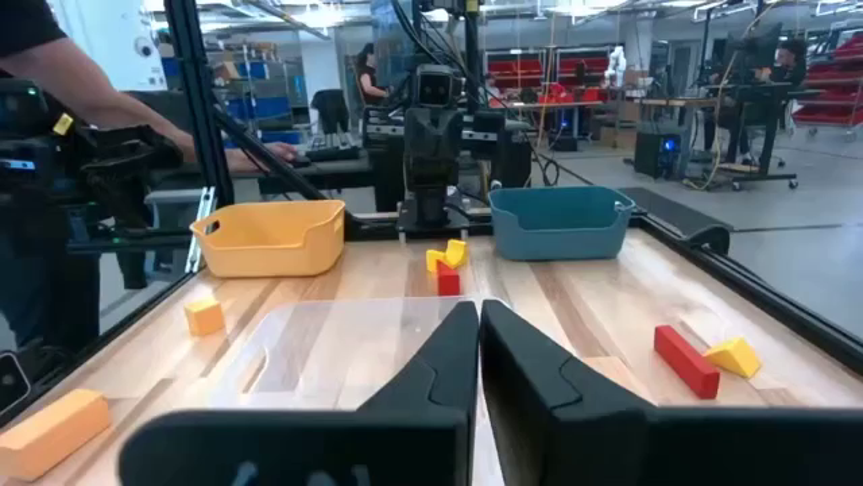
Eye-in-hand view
- vertical distance from gripper axis to the yellow block at x=732, y=357 (tool frame)? Give it in centimeters. Leave out the unit. Use signs: + is up.
= -17.0
- After going 40 centimeters forward, am I still short of the yellow block at x=732, y=357? Write 1 for yes and 0 for no.
= 0
- What side-to-side motion aligns the claw with the yellow block at x=732, y=357? Give it in centimeters. Leave out the unit. Count right as positive.
= +25.2
